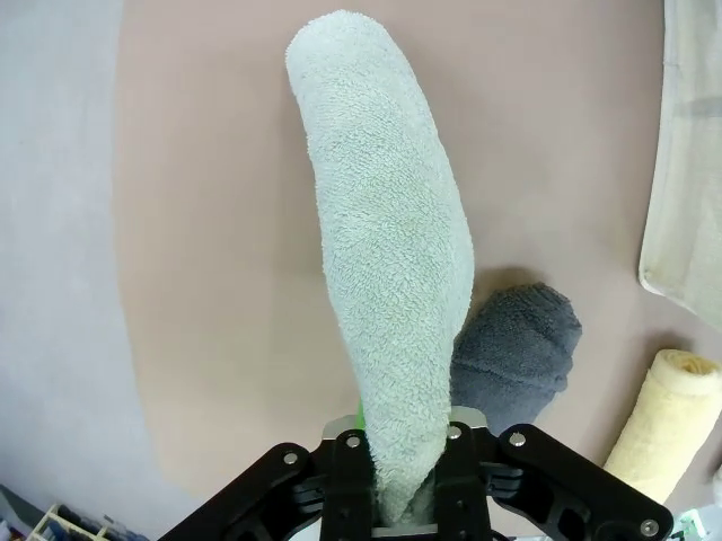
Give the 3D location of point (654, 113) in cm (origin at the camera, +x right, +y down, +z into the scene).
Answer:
(21.8, -11.9, 22.7)

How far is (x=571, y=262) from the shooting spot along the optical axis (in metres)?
0.27

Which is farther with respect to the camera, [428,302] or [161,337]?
[161,337]

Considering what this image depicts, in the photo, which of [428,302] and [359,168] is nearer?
[428,302]

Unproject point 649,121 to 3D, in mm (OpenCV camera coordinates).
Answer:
(212, -113, 230)

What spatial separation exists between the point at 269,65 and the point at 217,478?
0.40 meters

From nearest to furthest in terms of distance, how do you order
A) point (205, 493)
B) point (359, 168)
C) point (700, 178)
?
point (359, 168) < point (700, 178) < point (205, 493)

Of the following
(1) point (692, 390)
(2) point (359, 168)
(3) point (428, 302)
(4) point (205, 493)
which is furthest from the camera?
(4) point (205, 493)

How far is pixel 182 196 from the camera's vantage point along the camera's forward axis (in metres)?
0.29

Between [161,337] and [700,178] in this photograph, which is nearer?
[700,178]

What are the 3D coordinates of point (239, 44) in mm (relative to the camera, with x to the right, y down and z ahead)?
(-83, -161, 245)

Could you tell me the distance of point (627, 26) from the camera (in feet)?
0.68

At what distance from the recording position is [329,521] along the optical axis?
78 millimetres

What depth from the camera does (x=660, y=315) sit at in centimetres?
27.9

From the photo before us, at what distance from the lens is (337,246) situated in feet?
0.45

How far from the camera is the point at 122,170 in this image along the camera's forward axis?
11.25 inches

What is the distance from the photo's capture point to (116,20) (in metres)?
0.24

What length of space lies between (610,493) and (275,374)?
290 mm

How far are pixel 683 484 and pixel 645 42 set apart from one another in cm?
49.8

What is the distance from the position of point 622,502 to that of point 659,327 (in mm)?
289

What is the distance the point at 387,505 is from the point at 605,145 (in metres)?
0.27

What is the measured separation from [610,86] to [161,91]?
1.068ft

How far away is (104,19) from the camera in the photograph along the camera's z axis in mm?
241
